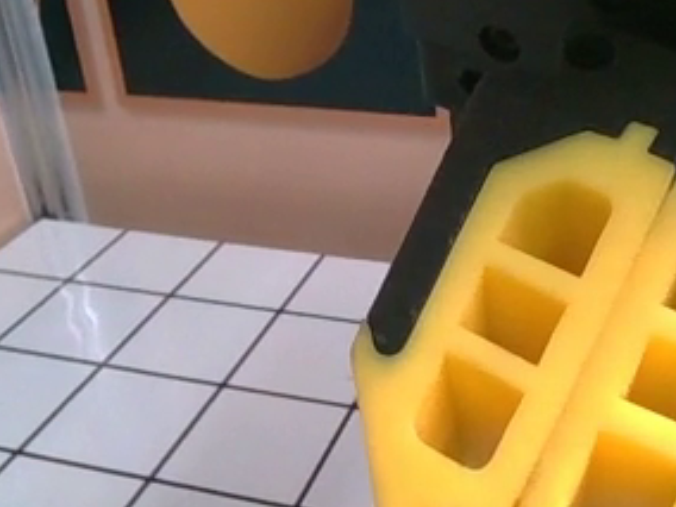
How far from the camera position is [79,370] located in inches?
28.37

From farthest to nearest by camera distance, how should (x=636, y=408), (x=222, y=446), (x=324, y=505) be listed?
(x=222, y=446) → (x=324, y=505) → (x=636, y=408)

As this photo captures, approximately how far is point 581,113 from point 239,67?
0.777m

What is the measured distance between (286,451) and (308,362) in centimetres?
9.5

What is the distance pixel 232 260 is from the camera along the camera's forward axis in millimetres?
844

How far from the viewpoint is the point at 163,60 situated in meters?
0.891

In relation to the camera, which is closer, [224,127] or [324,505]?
[324,505]

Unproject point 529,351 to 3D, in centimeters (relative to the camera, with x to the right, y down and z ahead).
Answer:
(2.3, 1.2, 11.2)

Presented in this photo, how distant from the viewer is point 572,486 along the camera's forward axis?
0.322ft

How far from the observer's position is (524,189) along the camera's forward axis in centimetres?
10.9

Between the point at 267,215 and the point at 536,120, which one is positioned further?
the point at 267,215

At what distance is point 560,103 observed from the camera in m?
0.111

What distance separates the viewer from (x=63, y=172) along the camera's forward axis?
0.983 metres

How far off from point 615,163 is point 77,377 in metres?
0.652

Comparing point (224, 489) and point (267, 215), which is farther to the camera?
point (267, 215)

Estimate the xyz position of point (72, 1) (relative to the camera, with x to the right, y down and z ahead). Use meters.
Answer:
(-0.240, -0.230, 0.895)

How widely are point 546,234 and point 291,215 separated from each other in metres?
0.802

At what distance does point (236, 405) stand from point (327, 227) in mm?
277

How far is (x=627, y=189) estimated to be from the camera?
105mm

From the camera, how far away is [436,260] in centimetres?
11.0

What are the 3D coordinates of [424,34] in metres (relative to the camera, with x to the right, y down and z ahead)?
(0.014, -0.033, 0.144)

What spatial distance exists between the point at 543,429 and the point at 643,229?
25mm

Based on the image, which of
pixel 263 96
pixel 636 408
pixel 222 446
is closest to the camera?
pixel 636 408
